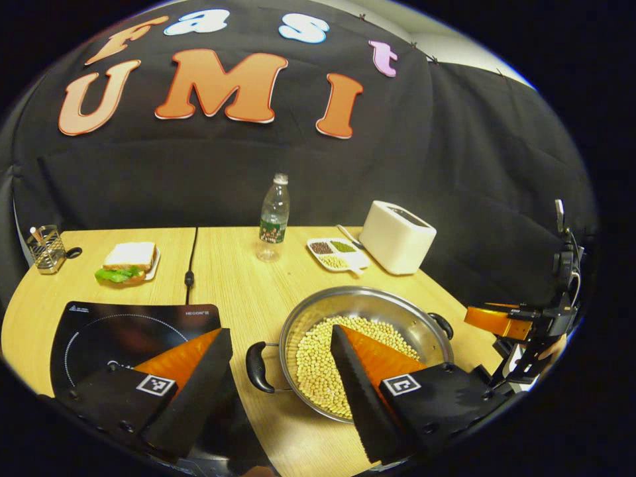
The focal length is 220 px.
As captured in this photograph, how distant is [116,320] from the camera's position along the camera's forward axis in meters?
0.178

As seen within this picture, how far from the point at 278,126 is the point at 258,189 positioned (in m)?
0.233

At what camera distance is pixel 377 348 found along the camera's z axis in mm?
111

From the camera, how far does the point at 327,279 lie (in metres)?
0.487

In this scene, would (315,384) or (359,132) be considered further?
(359,132)

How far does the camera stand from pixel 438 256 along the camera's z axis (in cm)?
92.3

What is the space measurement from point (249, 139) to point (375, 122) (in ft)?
1.302

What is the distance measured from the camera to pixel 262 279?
17.13 inches

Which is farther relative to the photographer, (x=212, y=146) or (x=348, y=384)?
(x=212, y=146)

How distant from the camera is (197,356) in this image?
0.089 meters

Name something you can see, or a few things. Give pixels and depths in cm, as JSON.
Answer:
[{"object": "wooden table", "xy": [246, 285], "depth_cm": 40.5}, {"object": "black induction cooktop", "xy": [120, 331], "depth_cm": 16.7}]

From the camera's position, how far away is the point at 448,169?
71.2 centimetres

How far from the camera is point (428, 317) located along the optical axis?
321 mm

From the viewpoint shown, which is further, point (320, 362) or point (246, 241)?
point (246, 241)

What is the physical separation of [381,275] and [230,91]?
72.1cm

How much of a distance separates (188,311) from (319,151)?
589 mm

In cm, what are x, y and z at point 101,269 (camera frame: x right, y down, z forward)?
(-44.2, 7.7, 26.1)

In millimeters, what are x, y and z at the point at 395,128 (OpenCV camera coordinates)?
(277, -407, 583)
